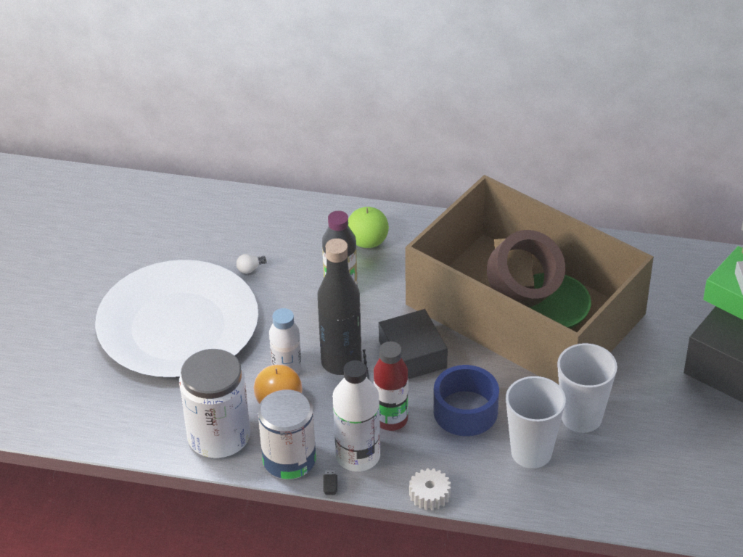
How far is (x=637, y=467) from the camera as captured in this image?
7.805 ft

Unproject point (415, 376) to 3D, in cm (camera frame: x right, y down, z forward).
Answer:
(6.4, 14.1, 250.1)

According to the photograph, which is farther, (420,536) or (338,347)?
(420,536)

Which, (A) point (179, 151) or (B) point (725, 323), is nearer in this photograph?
(B) point (725, 323)

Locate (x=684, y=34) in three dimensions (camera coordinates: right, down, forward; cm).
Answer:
(48.6, -37.9, 267.8)

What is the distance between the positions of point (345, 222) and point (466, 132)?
457 mm

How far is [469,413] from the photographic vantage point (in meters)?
2.391

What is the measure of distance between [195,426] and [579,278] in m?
0.650

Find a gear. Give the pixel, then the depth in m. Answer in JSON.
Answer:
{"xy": [429, 489], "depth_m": 2.332}

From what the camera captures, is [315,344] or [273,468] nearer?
[273,468]

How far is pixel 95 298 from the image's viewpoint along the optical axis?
263.0 cm

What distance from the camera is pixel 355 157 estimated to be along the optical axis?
299.6cm

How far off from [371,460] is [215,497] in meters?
0.804

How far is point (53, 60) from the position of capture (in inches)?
117.31

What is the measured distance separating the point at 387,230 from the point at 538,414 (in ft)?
1.446

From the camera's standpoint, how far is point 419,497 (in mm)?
2328

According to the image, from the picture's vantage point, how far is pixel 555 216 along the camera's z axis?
2.579 m

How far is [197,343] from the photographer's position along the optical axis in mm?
2554
